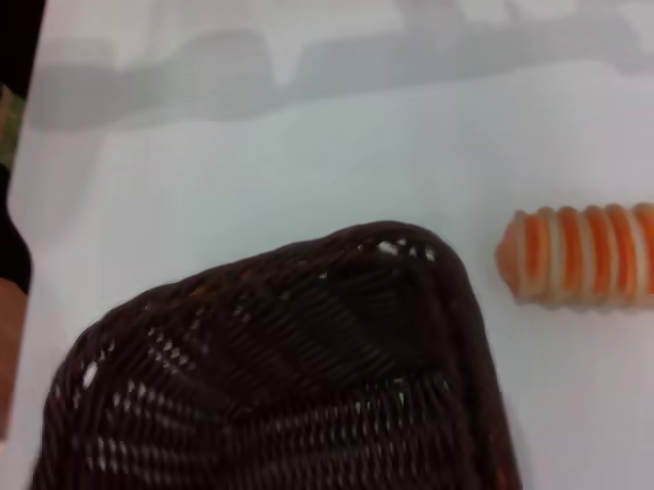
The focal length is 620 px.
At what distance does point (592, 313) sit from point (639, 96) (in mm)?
196

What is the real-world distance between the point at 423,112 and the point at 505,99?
0.07 meters

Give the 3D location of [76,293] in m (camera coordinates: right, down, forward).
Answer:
(-0.214, 0.039, 0.517)

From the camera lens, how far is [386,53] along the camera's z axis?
1.875ft

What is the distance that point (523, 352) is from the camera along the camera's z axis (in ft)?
1.43

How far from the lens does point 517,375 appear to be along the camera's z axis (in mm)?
431

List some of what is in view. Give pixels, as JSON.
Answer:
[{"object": "basket", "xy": [308, 357]}]

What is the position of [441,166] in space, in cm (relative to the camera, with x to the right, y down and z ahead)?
(8.9, -6.6, 51.1)

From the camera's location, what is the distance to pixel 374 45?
578mm

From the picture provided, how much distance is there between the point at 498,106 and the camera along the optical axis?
20.76 inches

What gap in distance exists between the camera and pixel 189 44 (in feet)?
2.02

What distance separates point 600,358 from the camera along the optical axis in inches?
16.83

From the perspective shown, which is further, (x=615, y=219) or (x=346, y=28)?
(x=346, y=28)

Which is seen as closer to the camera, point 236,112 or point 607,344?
point 607,344

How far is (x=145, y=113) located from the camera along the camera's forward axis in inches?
23.11

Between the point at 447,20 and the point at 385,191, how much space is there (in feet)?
0.61

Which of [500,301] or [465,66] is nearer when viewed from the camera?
[500,301]
